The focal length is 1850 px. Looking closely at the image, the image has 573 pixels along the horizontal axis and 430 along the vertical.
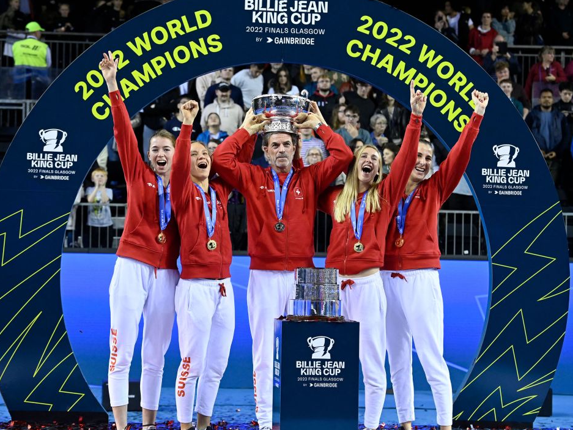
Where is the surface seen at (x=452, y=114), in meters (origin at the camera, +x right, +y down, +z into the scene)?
(1.23, -0.75, 13.66)

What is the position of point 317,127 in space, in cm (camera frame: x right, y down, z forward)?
(21, -61, 1287)

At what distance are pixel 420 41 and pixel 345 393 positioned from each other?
422 cm

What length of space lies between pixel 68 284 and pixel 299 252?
5.69 m

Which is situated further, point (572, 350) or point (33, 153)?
point (572, 350)

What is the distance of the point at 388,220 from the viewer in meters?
12.4

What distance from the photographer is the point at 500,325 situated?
537 inches

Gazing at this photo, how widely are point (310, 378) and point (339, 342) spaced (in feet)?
0.85

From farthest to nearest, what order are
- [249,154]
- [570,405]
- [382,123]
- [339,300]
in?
[382,123] > [570,405] > [249,154] > [339,300]

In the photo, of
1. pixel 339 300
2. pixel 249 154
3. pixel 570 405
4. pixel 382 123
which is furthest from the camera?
pixel 382 123

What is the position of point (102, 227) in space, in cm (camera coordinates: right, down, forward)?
(-182, 12, 1822)

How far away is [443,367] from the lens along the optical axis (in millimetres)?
12165

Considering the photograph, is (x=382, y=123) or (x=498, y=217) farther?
(x=382, y=123)

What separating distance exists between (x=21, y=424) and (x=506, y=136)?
4.16 metres

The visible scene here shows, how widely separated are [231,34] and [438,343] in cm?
285

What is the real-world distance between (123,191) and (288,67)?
99.7 inches

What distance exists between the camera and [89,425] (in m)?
13.1

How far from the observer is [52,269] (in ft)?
43.8

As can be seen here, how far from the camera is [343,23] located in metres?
13.5

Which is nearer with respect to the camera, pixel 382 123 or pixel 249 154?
pixel 249 154

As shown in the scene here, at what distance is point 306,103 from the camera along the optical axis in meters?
13.0

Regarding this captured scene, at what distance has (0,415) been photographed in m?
14.3

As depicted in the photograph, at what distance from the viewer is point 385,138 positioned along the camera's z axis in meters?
20.1
